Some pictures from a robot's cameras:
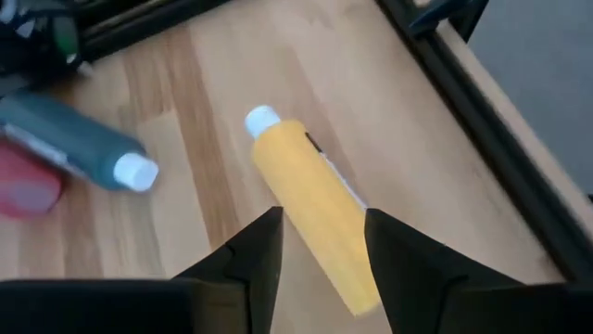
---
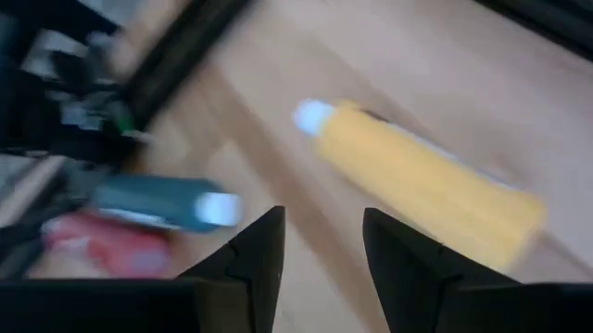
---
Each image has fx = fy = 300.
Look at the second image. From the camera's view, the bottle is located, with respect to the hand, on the right.
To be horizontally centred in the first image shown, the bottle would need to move right.
